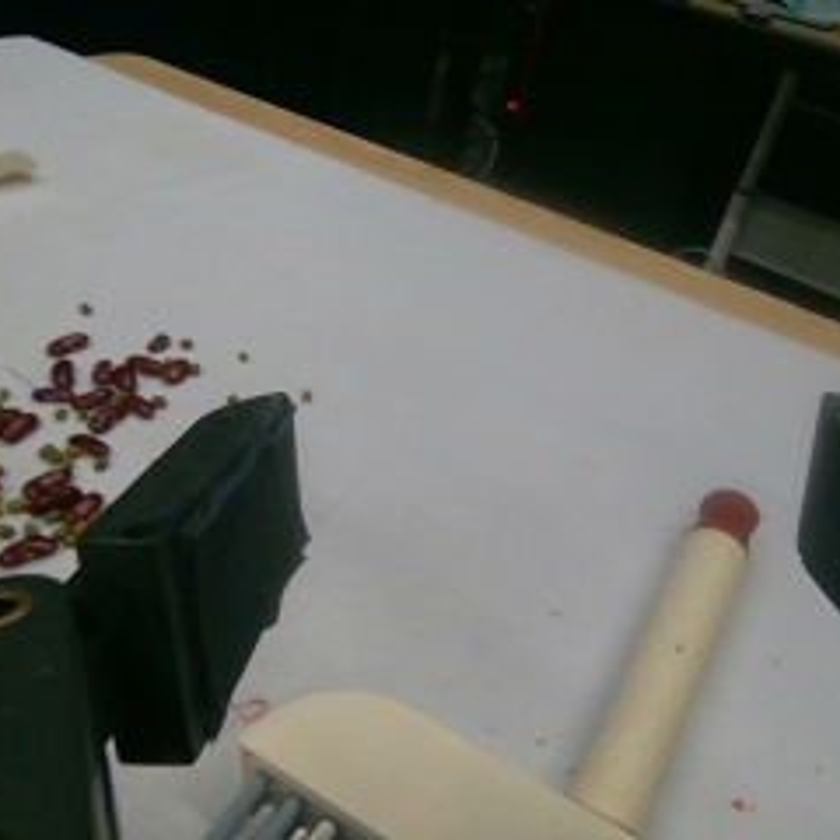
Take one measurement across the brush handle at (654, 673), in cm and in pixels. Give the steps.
True size: about 1.9 cm
Endpoints: (632, 664), (694, 689)
Size in the image = sqrt((694 - 632)^2 + (689 - 664)^2) = 67 px
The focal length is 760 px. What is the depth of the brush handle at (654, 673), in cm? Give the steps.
Depth = focal length * true size / size in the image = 760 * 1.9 / 67 = 21.6 cm
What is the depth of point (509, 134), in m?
1.985
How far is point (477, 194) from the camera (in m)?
0.571
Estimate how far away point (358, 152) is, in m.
0.596
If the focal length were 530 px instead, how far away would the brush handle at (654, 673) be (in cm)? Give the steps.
Depth = focal length * true size / size in the image = 530 * 1.9 / 67 = 15.0 cm
